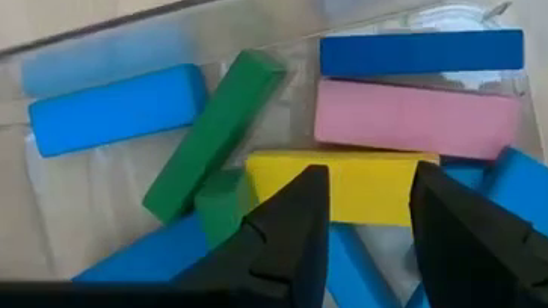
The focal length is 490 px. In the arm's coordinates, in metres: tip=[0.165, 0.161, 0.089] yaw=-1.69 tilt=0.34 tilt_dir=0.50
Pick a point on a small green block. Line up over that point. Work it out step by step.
Small green block: pixel (254, 77)
Where the gripper would land: (400, 127)
Gap right in the picture ≈ -0.056 m
Gap up in the picture ≈ 0.019 m
Picture right, in the arm's axes = (cos(yaw), sin(yaw)) = (cos(-1.69), sin(-1.69)) = (-0.119, -0.993)
Picture up, in the arm's axes = (-sin(yaw), cos(yaw)) = (0.993, -0.119)
Move = gap right × picture right + gap up × picture up = -0.056 × (-0.119, -0.993) + 0.019 × (0.993, -0.119) = (0.026, 0.053) m
Goal = tip + move = (0.165, 0.161) + (0.026, 0.053) = (0.191, 0.214) m
Length of the move = √(0.026² + 0.053²) = 0.059 m
Already lined up (within 0.02 m)? 0.059 ≥ 0.02, so no
